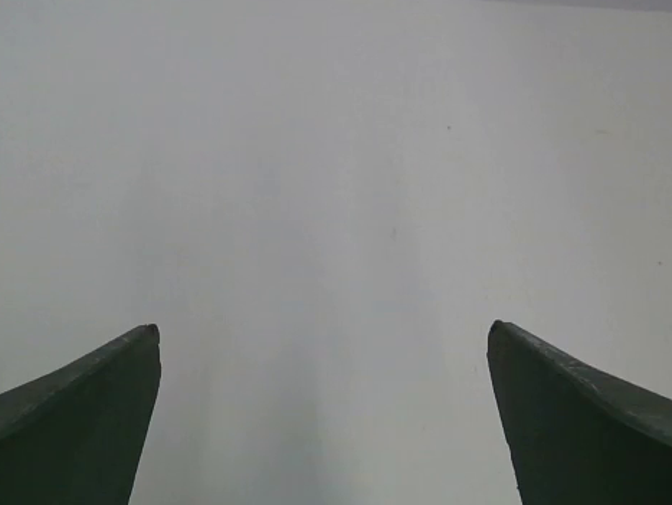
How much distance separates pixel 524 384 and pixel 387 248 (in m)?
0.181

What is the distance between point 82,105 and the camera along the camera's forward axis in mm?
362

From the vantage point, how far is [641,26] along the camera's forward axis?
48.1 cm

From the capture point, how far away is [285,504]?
0.699ft

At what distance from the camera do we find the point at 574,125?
15.09 inches

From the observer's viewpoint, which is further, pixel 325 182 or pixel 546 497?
pixel 325 182

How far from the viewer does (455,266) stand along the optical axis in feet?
0.970

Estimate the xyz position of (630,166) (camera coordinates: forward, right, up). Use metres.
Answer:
(0.360, 0.190, 0.056)

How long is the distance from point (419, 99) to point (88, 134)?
218 mm

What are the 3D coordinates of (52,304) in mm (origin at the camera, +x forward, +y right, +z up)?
(263, -135, -24)

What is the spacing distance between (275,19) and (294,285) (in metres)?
0.263

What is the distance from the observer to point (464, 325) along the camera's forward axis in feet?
0.891

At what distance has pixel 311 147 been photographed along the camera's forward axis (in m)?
0.349

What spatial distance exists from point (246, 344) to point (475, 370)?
10.6 centimetres

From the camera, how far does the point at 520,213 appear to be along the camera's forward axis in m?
0.325

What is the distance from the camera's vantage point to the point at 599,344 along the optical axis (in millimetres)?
270

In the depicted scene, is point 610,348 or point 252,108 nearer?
point 610,348

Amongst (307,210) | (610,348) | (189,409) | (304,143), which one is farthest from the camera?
(304,143)

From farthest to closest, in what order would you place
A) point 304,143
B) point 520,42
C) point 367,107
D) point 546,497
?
point 520,42, point 367,107, point 304,143, point 546,497

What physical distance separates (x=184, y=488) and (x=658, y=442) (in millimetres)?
186

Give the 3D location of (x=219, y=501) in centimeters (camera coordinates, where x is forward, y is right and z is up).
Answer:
(21.2, -4.5, -9.5)

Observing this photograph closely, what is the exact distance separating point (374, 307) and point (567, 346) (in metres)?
0.095

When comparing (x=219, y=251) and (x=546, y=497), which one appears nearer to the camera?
(x=546, y=497)
